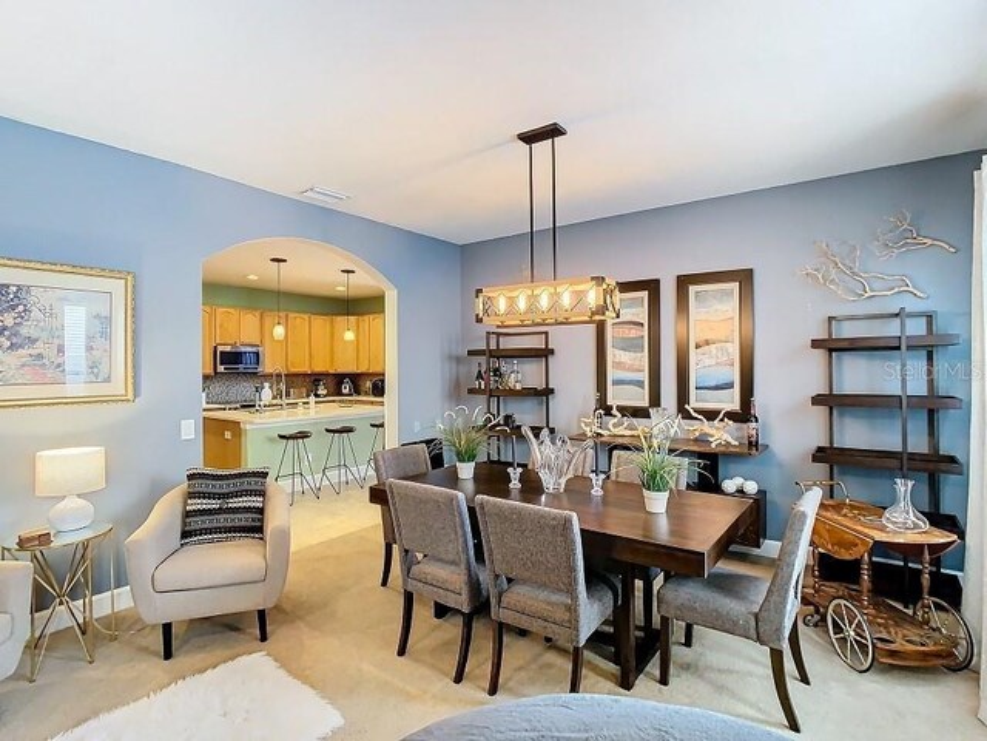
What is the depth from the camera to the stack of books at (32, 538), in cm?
262.1
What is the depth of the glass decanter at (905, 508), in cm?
266.6
